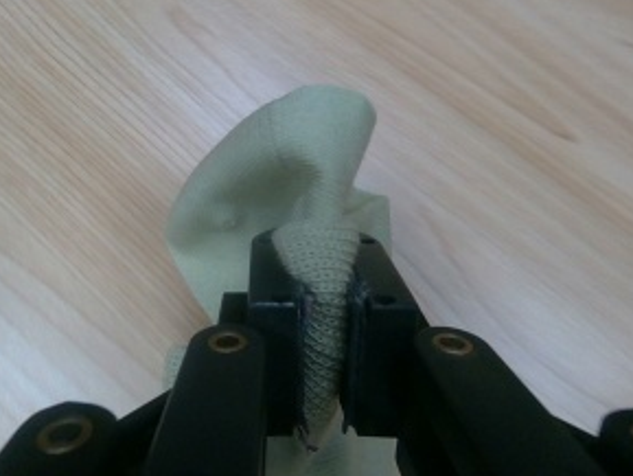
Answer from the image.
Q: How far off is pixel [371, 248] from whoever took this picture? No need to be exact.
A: about 0.10 m
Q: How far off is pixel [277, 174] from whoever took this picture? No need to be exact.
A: about 0.10 m
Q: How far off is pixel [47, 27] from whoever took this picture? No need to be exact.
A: about 0.17 m
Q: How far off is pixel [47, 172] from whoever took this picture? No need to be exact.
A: about 0.15 m
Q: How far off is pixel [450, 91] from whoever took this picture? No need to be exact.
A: about 0.18 m
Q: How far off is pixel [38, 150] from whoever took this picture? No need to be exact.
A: about 0.16 m
